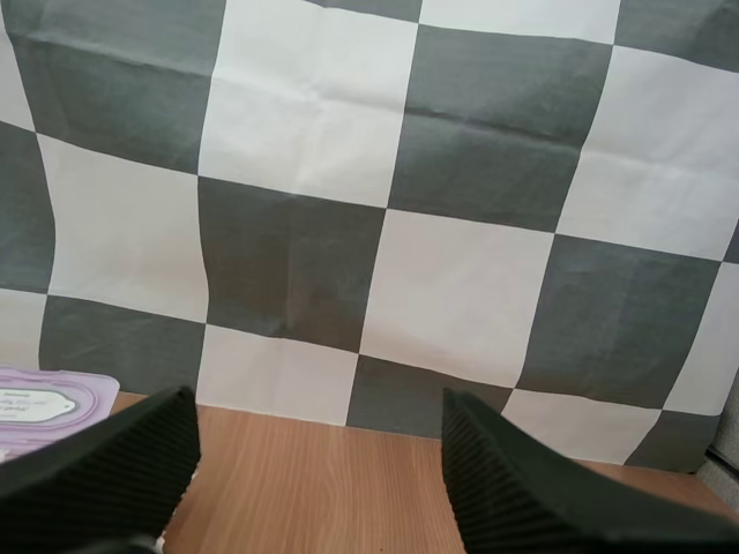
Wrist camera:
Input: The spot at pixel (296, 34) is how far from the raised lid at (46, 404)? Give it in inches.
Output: 13.0 inches.
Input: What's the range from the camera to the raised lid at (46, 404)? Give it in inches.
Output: 11.7 inches.
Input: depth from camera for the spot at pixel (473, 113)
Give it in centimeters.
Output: 36.7 centimeters.
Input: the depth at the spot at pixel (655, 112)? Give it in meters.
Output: 0.381 meters.
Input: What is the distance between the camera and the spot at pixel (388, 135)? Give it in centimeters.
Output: 36.6 centimeters.
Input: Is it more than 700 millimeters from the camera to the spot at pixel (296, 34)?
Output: No.
